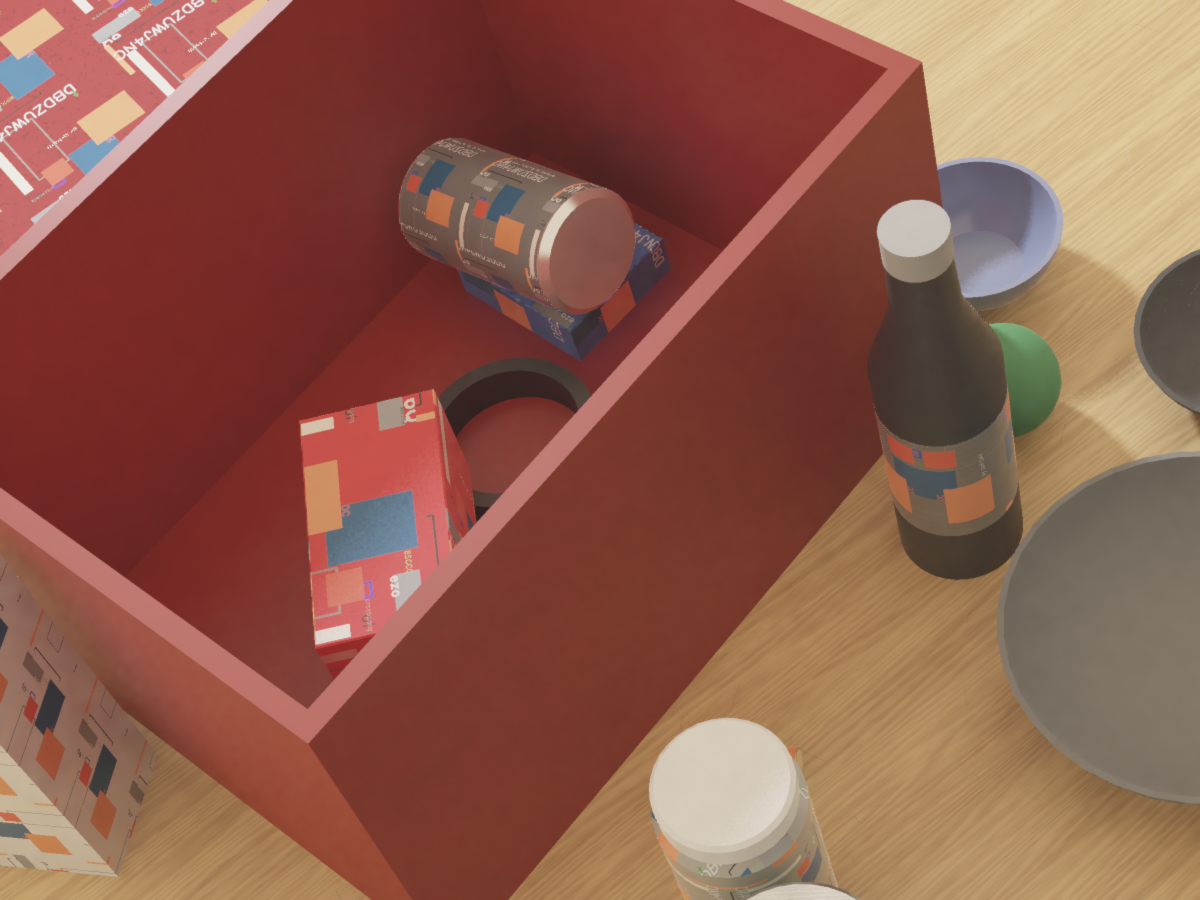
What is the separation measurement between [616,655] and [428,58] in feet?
1.17

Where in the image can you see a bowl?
(999, 227)

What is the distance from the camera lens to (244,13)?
2452 millimetres

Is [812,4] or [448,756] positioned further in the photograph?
[812,4]

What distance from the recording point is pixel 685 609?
110.4 centimetres

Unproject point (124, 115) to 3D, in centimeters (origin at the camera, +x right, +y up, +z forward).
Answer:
(-48.0, 33.8, 240.4)

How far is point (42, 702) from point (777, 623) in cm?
34.8

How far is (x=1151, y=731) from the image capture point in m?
1.07

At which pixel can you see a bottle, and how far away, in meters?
(942,405), 1.030 meters

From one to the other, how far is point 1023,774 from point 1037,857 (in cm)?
4.1

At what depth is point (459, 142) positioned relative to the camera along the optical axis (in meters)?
1.26

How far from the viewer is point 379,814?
0.97 metres

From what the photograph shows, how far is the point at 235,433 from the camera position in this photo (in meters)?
1.26

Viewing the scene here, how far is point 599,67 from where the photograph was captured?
4.012 ft

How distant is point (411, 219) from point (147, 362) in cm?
16.3

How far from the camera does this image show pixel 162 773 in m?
1.18

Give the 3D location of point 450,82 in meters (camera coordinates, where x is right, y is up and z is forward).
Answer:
(-0.080, 0.196, 1.268)

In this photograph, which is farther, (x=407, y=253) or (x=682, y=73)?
(x=407, y=253)

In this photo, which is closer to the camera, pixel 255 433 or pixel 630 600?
pixel 630 600
